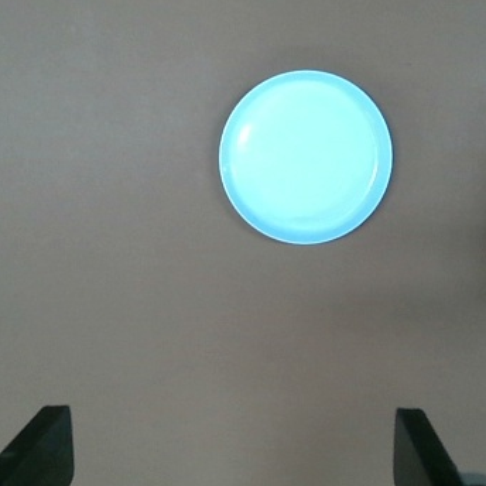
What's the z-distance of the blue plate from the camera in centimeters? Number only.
59.9
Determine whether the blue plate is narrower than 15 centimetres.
Nope
